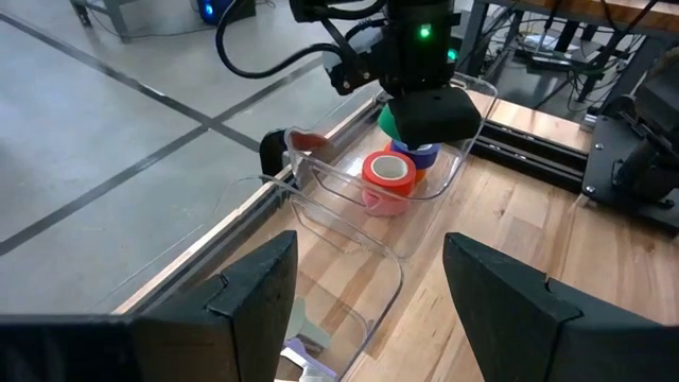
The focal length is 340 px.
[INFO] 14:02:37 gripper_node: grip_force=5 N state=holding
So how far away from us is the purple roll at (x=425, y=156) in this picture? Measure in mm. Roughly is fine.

Depth: 424 mm.

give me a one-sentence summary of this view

A black robot arm with green lights reaches over a clear bin of colored tape rolls on a wooden table, with another clear bin nearer the camera.

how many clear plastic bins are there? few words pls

Two clear bins.

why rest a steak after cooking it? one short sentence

Resting lets the juices settle so less runs out when you cut it.

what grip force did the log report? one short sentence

The log reported a grip force of 5 N.

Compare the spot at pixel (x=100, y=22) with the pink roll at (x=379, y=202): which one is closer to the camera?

Closer: the pink roll at (x=379, y=202)

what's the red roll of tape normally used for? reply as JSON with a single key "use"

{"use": "sticking, sealing or marking things"}

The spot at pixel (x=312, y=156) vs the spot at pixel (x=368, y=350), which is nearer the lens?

the spot at pixel (x=368, y=350)

